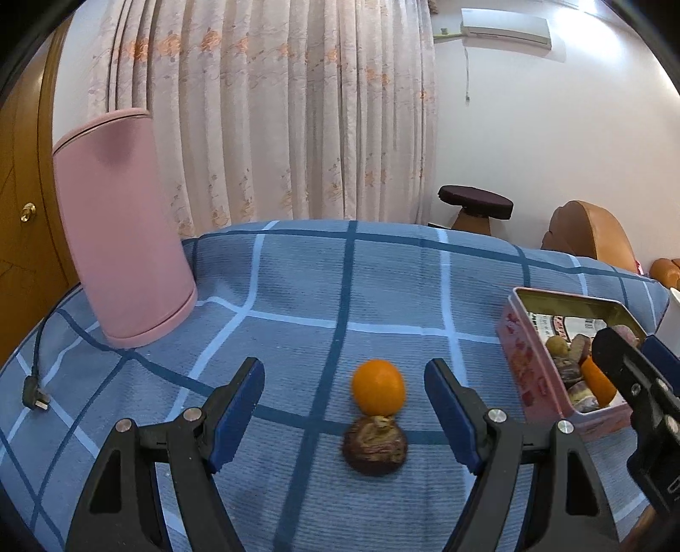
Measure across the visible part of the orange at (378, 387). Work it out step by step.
Actual size ≈ 3.5 cm
Endpoints: (350, 387), (405, 387)
Size in pixels = 405 - 350 = 55 px
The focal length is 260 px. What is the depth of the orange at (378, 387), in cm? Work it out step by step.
Distance = focal length × actual size / size in pixels = 260 × 3.5 / 55 = 16.5 cm
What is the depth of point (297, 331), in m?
0.236
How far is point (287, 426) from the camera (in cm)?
15.5
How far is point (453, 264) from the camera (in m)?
0.261
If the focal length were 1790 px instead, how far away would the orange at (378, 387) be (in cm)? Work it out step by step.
Distance = focal length × actual size / size in pixels = 1790 × 3.5 / 55 = 113.9 cm
